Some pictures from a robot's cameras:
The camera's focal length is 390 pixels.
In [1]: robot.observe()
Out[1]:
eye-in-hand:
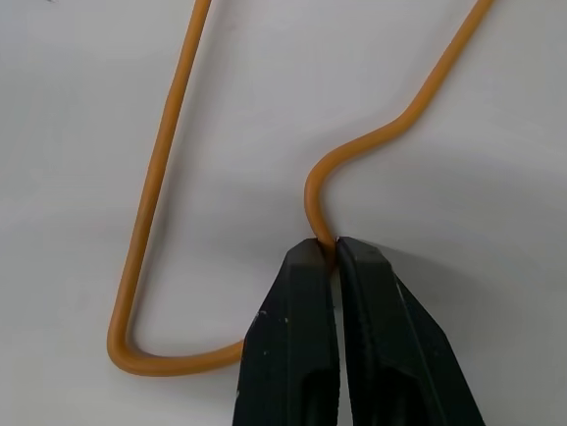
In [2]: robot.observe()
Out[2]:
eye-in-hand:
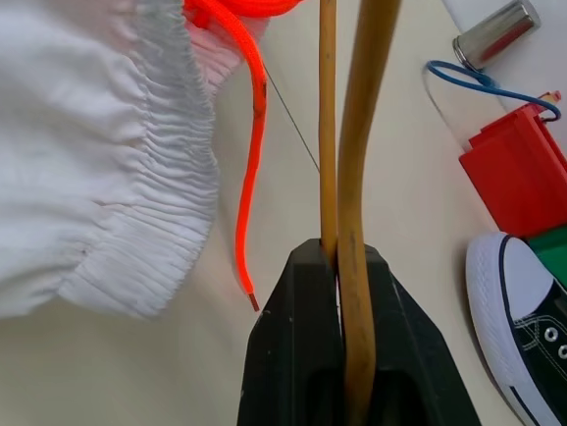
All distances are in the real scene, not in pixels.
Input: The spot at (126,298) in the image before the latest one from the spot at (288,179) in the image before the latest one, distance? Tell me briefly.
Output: Approximately 5.1 centimeters.
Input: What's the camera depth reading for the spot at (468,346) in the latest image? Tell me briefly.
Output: Roughly 28.8 centimeters.
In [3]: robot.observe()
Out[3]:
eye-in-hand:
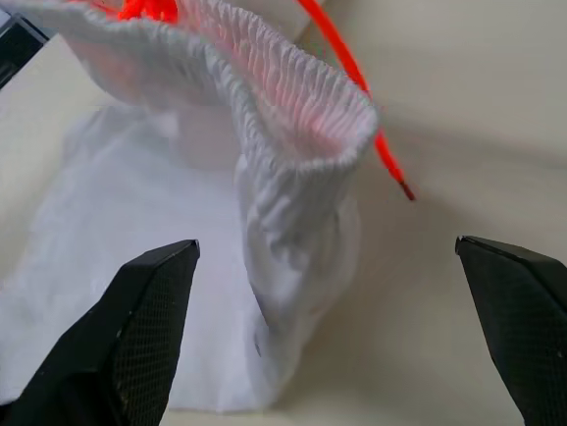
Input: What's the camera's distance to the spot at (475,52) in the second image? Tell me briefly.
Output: Maybe 49.0 centimeters.
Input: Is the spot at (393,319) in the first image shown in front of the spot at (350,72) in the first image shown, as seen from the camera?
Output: yes
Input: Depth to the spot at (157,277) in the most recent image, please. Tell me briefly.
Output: Close to 7.4 centimeters.
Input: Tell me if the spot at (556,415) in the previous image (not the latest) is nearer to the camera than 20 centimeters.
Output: no
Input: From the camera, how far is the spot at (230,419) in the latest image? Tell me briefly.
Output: It's roughly 14.7 centimeters from the lens.
